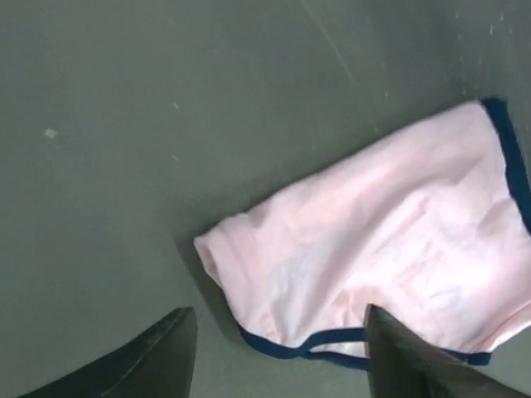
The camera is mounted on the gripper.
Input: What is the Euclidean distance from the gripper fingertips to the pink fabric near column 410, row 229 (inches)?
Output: Approximately 6.2 inches
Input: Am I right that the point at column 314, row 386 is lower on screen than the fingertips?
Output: Yes
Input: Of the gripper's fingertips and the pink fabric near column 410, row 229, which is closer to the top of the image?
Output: The pink fabric near column 410, row 229
